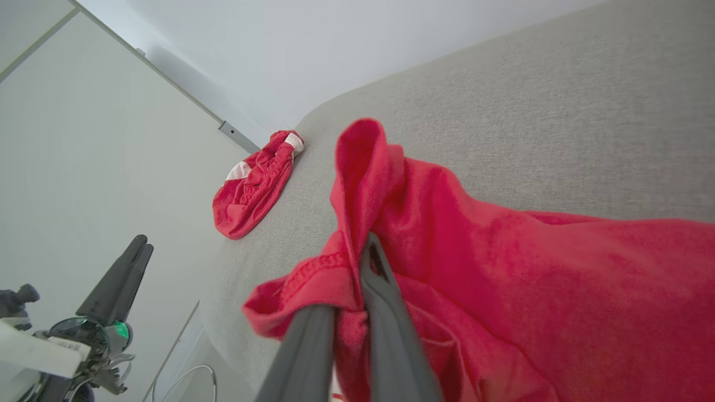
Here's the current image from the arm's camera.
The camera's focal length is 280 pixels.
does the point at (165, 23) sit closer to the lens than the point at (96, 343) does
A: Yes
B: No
B
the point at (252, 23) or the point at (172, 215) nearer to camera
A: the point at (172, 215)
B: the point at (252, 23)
B
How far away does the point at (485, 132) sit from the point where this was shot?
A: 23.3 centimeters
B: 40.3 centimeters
A
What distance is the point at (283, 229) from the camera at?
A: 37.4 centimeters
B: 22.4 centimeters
A
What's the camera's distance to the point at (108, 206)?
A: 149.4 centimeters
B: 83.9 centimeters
B
